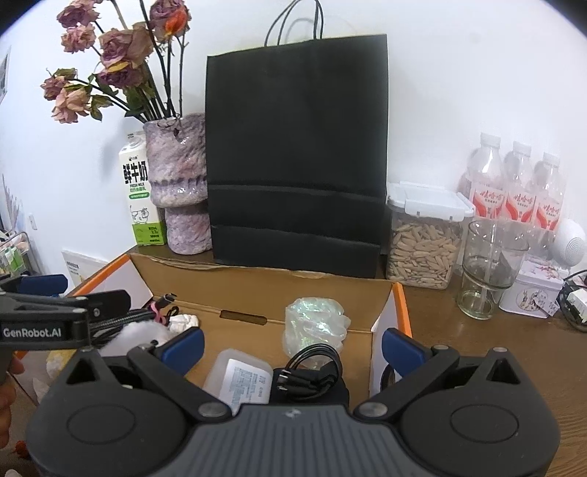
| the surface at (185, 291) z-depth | 0.323 metres |
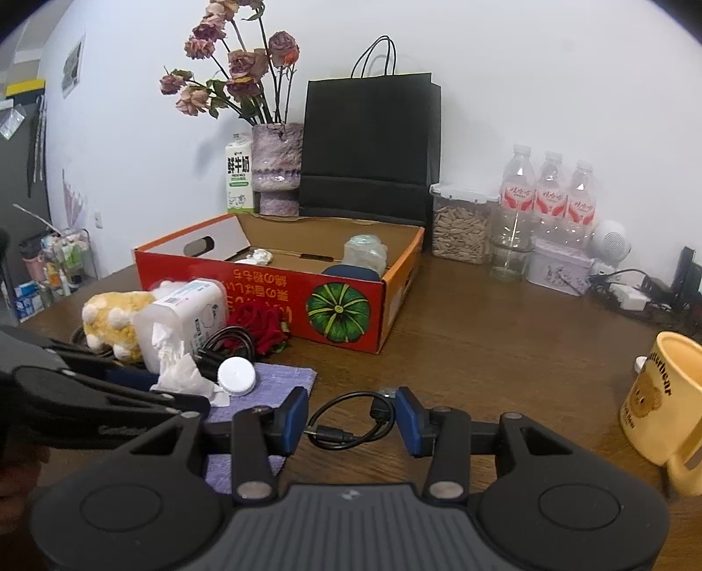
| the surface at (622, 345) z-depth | 0.310 metres |
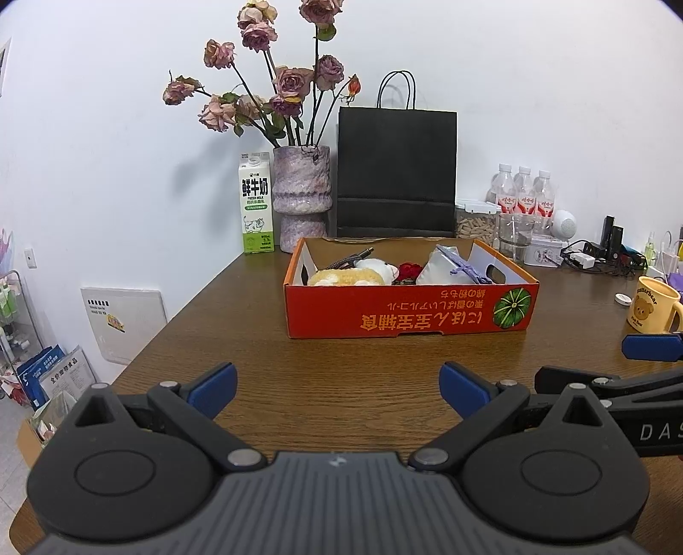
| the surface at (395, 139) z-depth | 0.612 metres |
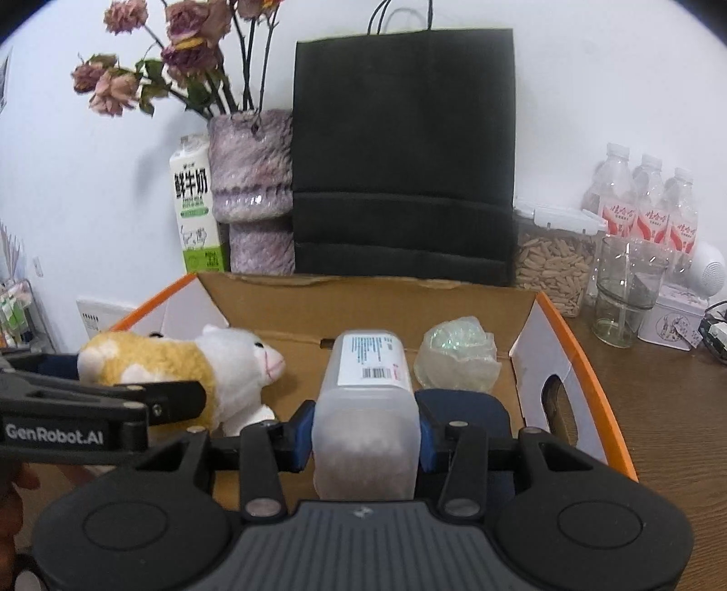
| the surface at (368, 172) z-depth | 0.350 metres |
